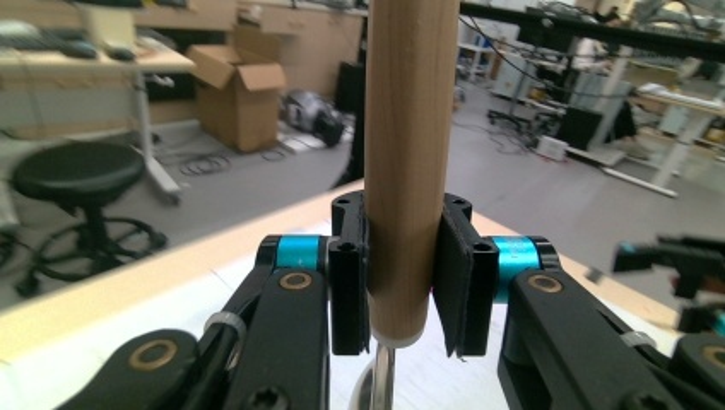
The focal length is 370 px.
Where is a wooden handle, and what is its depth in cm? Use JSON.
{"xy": [414, 28], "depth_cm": 7.4}
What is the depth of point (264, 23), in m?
2.438
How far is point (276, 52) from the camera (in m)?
2.308
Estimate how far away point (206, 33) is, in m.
2.360
